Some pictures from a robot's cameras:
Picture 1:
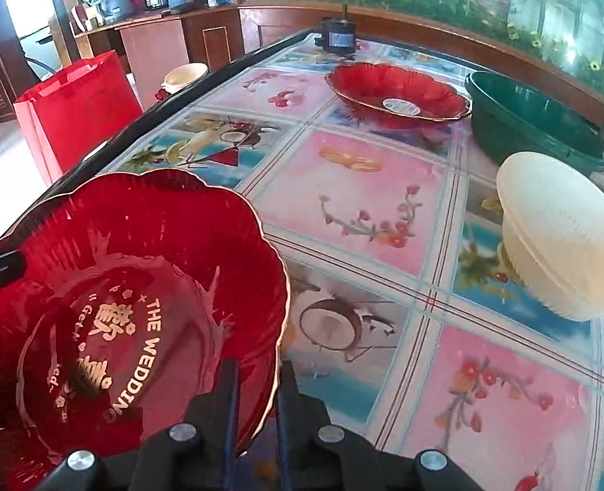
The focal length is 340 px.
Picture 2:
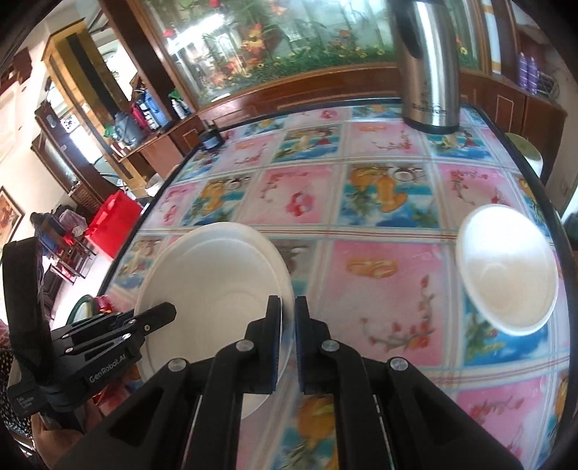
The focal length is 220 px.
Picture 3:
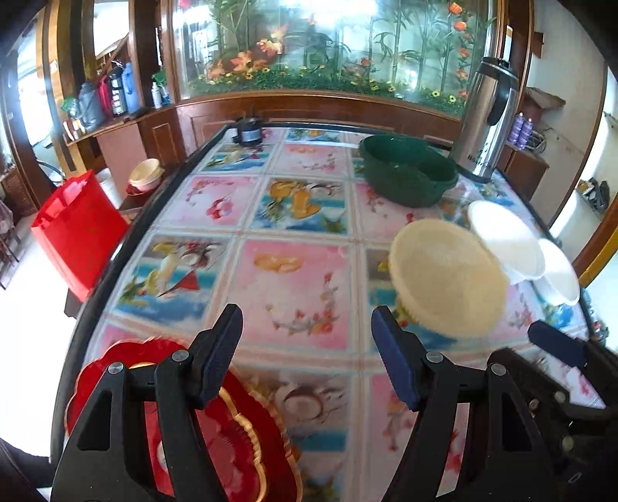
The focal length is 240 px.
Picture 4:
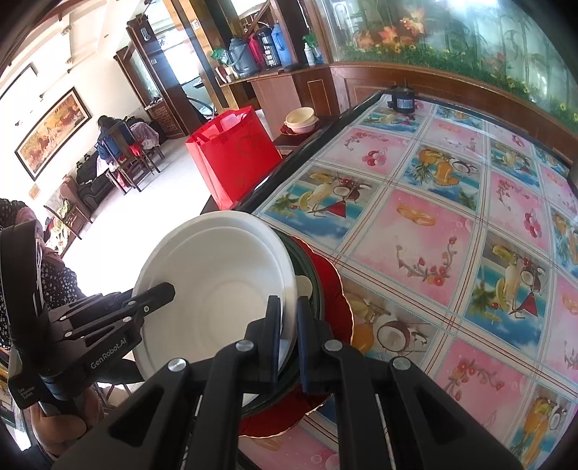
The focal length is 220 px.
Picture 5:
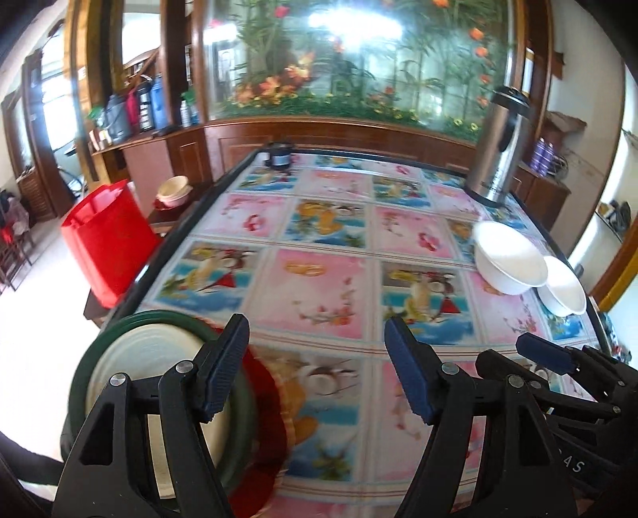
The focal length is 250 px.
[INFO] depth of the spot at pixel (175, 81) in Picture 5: 99.8 cm
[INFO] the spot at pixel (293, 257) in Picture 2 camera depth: 25.5 cm
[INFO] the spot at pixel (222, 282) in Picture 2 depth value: 19.1 cm
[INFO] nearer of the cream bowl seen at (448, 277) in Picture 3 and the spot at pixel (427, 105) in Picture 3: The cream bowl seen at (448, 277) in Picture 3
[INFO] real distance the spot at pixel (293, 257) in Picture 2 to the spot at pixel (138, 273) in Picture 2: 30.5 cm
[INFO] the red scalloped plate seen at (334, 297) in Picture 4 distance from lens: 16.9 cm
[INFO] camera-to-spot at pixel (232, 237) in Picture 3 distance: 29.1 cm
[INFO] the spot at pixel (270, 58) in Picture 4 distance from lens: 124.9 cm
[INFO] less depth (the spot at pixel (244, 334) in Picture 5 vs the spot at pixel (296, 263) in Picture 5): The spot at pixel (244, 334) in Picture 5
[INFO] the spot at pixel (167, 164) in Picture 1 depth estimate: 27.2 cm
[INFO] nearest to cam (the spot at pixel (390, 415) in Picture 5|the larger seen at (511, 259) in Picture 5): The spot at pixel (390, 415) in Picture 5
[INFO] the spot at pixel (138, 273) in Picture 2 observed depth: 35.0 cm
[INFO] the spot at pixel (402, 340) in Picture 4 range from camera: 17.3 cm
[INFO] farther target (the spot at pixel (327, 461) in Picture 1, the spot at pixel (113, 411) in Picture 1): The spot at pixel (113, 411) in Picture 1
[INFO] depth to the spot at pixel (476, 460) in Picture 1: 12.2 cm
